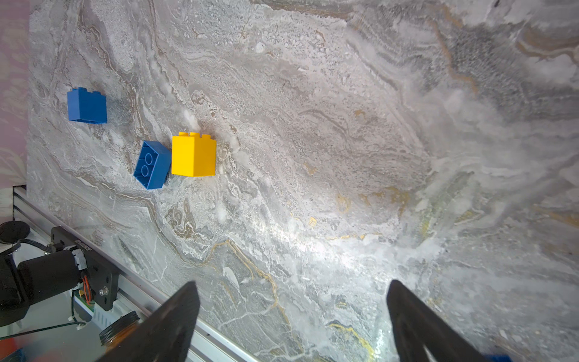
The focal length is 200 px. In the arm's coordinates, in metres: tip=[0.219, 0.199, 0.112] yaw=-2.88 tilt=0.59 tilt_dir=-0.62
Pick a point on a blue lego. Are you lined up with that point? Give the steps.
Blue lego: pixel (87, 103)
Spot straight below the gripper: (332, 232)
Gap right in the image ≈ -0.348 m
Gap up in the image ≈ 0.145 m
Image right, in the arm's axes = (cos(yaw), sin(yaw)) = (cos(-2.88), sin(-2.88)) = (-0.966, -0.259)
Image up, in the arm's axes = (-sin(yaw), cos(yaw)) = (0.259, -0.966)
Move = gap right × image right + gap up × image up = -0.348 × (-0.966, -0.259) + 0.145 × (0.259, -0.966) = (0.374, -0.050) m
Goal = tip + move = (0.219, 0.199) + (0.374, -0.050) = (0.593, 0.149) m
Length of the move = √(0.374² + (-0.050)²) = 0.377 m
Lined up (within 0.02 m)? 0.377 ≥ 0.02, so no
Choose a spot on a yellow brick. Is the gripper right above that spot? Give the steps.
Yellow brick: pixel (194, 151)
Spot straight below the gripper: (332, 232)
Gap right in the image ≈ -0.135 m
Gap up in the image ≈ 0.072 m
Image right, in the arm's axes = (cos(yaw), sin(yaw)) = (cos(-2.88), sin(-2.88)) = (-0.966, -0.259)
Image up, in the arm's axes = (-sin(yaw), cos(yaw)) = (0.259, -0.966)
Move = gap right × image right + gap up × image up = -0.135 × (-0.966, -0.259) + 0.072 × (0.259, -0.966) = (0.149, -0.035) m
Goal = tip + move = (0.219, 0.199) + (0.149, -0.035) = (0.368, 0.164) m
Length of the move = √(0.149² + (-0.035)²) = 0.153 m
Lined up (within 0.02 m)? 0.153 ≥ 0.02, so no
